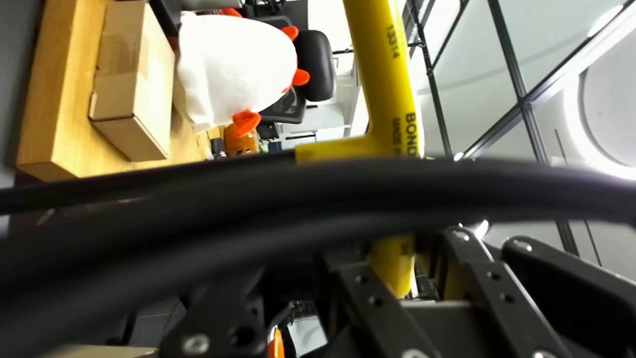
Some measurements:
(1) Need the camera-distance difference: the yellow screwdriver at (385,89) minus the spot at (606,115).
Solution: -327.9 cm.
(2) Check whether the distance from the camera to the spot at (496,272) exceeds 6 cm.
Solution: Yep.
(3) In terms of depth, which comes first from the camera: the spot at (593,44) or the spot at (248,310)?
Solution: The spot at (248,310).
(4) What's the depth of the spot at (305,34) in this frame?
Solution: 195.8 cm.
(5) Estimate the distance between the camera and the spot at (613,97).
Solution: 331.7 cm.
